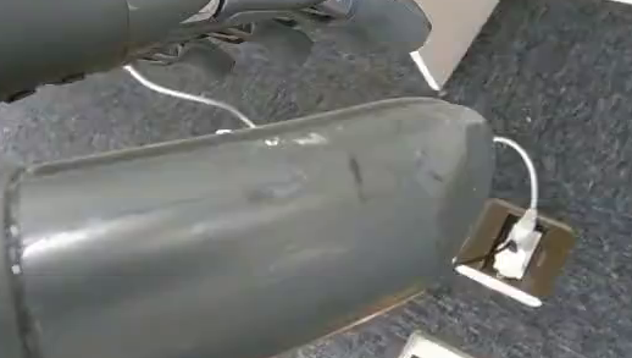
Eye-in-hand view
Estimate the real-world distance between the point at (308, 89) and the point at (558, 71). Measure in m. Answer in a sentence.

The point at (558, 71) lies at a distance from the point at (308, 89) of about 0.41 m.

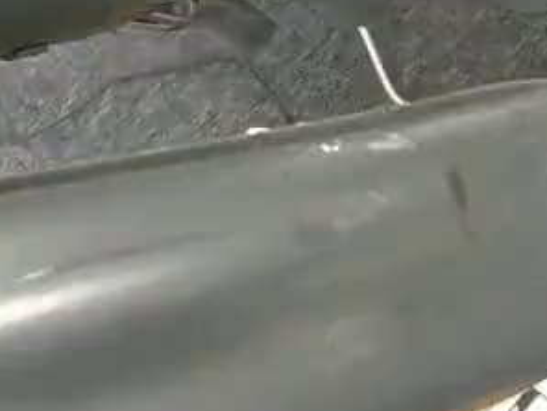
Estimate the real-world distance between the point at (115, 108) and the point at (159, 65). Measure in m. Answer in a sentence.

The point at (159, 65) lies at a distance from the point at (115, 108) of about 0.07 m.

